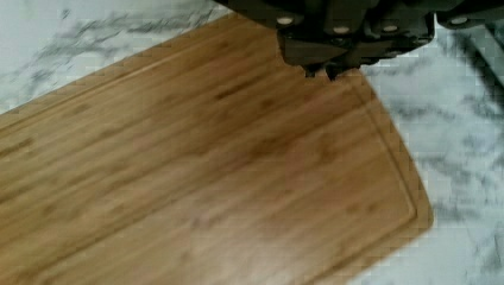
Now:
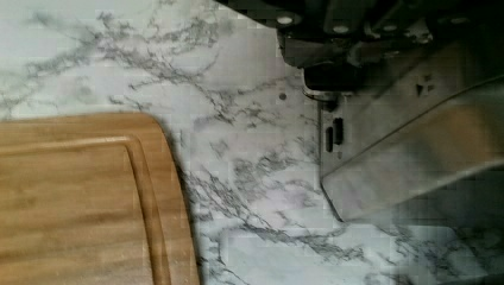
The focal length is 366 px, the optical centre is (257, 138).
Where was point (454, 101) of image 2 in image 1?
out of view
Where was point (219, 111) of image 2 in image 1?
out of view
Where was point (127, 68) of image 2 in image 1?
out of view
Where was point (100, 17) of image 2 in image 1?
out of view
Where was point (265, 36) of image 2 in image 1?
out of view
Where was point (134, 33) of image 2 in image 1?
out of view
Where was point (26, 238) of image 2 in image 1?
[259, 70]
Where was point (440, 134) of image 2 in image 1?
out of view
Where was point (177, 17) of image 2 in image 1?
out of view
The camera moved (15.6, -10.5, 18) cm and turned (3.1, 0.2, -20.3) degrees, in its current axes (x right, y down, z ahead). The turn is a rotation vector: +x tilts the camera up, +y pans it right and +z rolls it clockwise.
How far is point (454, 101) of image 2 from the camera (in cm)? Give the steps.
Match in image 1: out of view, so can't triangulate
Estimated depth ~ 12.3 cm
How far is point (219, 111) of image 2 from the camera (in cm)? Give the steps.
Match in image 1: out of view, so can't triangulate
Estimated depth ~ 27.3 cm
